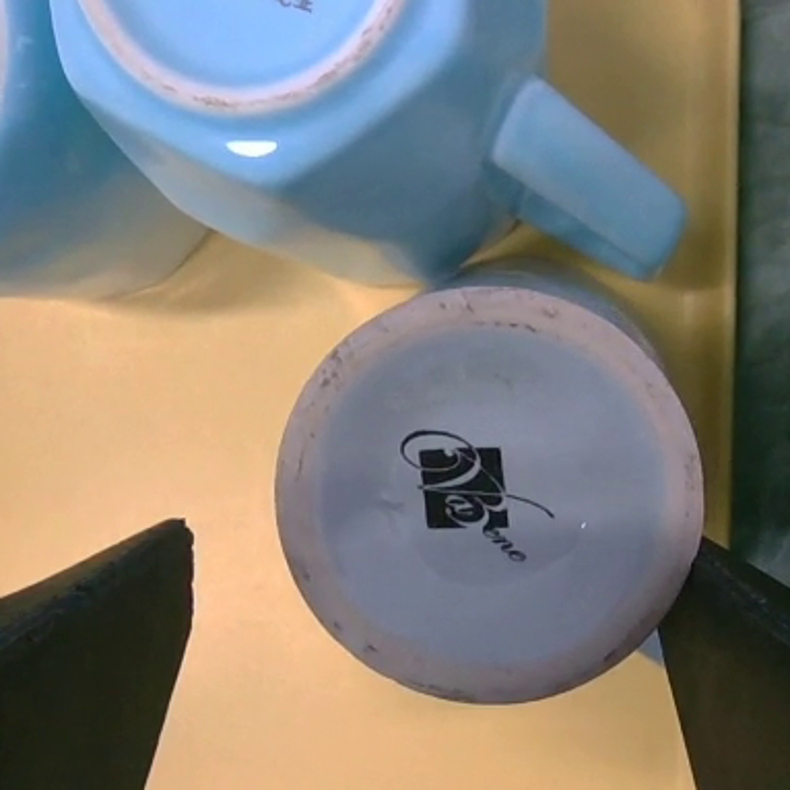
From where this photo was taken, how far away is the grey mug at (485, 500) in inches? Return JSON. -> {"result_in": 4.9}
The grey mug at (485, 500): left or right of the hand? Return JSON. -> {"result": "right"}
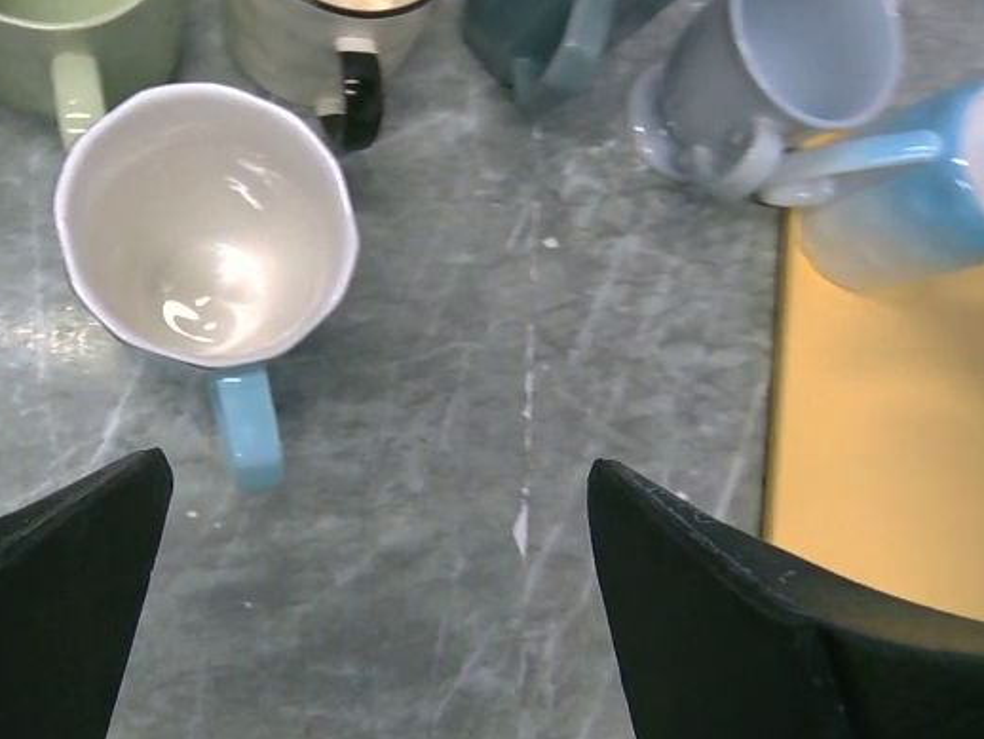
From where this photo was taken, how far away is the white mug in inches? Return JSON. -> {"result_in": 11.0}
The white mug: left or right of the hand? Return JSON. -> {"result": "left"}
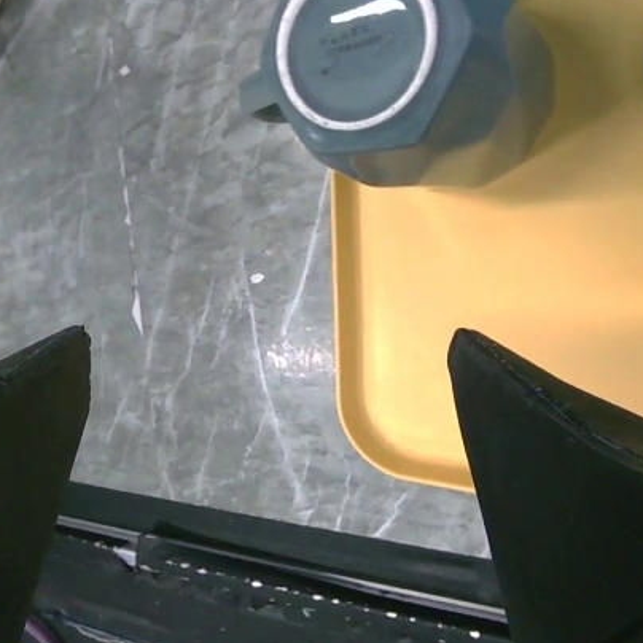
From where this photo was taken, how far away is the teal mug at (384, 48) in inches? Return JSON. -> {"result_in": 6.5}
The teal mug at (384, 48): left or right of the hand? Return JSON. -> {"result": "right"}
